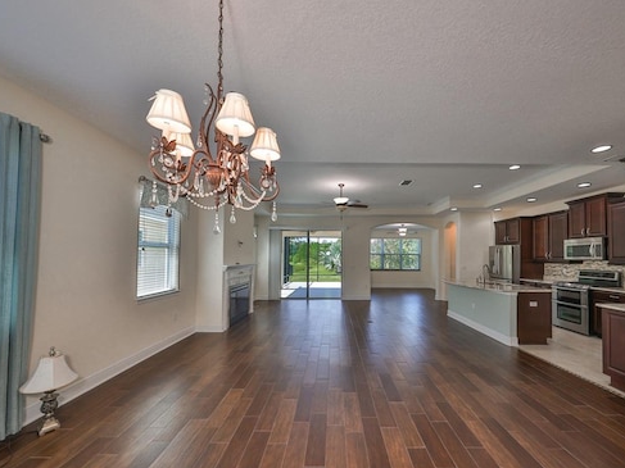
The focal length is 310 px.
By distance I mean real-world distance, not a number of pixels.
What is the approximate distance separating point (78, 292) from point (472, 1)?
382cm

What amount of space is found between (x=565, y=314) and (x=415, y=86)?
18.4ft

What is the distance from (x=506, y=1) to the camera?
61.3 inches

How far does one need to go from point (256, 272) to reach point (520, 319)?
6.54m

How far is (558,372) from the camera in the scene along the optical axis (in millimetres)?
3352

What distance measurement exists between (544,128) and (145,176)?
15.2 feet

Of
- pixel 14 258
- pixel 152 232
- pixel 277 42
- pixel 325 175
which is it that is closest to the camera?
pixel 277 42

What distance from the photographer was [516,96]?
2.41 m

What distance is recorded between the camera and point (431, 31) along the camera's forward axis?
1.78 meters

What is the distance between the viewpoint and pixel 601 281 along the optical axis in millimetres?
4941

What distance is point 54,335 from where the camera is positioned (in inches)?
112

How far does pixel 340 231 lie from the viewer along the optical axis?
33.3 ft

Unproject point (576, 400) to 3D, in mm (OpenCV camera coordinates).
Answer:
(2516, 1586, 2657)

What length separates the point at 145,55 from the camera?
217 cm

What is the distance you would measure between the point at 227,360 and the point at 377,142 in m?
3.28

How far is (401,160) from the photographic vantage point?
4005 millimetres

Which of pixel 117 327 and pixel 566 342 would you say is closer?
pixel 117 327

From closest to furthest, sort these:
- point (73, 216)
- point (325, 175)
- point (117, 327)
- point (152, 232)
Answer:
1. point (73, 216)
2. point (117, 327)
3. point (152, 232)
4. point (325, 175)

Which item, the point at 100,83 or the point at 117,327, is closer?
the point at 100,83

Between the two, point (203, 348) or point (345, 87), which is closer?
point (345, 87)

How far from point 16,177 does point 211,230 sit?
10.3 feet

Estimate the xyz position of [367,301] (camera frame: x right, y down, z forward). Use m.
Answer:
(1.74, 2.11, 9.23)

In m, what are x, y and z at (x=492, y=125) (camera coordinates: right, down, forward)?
(1.75, -1.04, 2.91)
